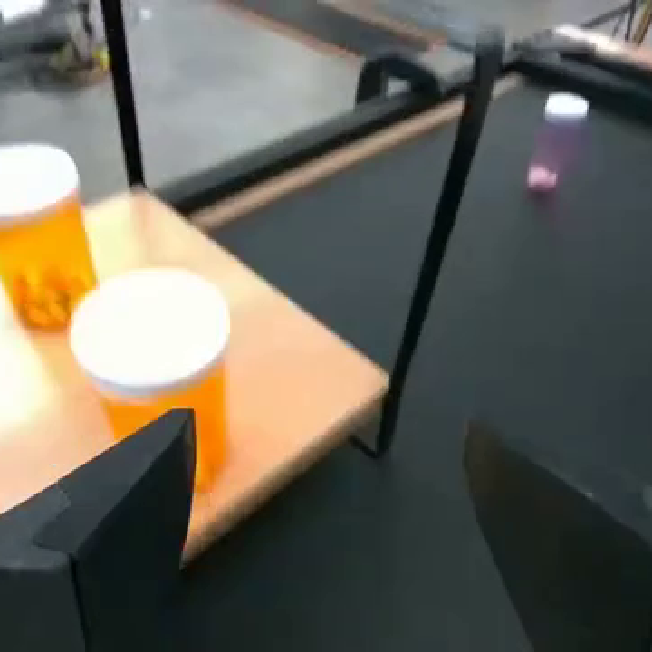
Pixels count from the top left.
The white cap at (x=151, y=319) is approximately 45 mm in width.
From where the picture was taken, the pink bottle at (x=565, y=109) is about 389 mm away.
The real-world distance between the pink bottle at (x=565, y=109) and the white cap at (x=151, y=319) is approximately 347 mm.
